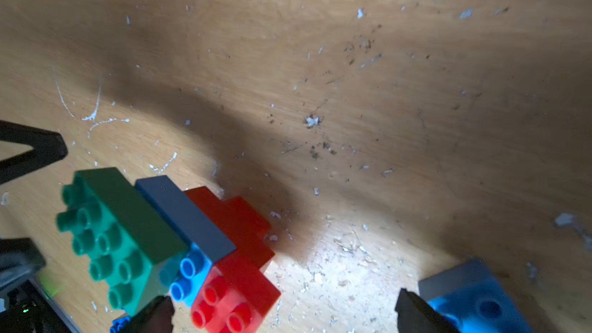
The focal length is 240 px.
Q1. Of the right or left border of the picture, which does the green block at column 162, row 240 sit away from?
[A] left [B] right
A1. B

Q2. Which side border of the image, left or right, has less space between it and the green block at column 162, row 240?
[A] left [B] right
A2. A

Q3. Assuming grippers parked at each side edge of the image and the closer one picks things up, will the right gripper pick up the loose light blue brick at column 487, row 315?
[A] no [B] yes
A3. B

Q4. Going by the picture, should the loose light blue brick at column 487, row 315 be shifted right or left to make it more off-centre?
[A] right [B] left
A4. A

